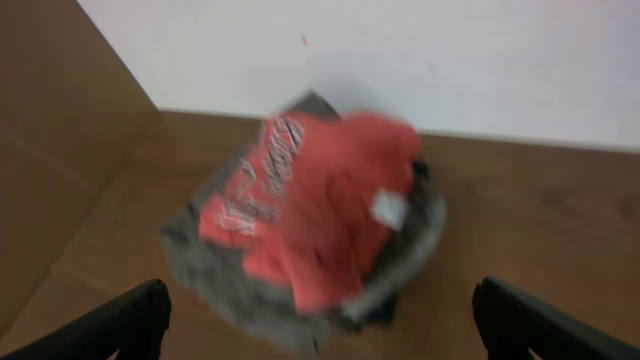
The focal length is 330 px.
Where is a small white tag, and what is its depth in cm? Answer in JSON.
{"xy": [390, 206], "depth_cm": 36.6}
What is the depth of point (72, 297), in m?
0.469
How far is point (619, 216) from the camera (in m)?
0.438
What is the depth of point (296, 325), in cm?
31.2
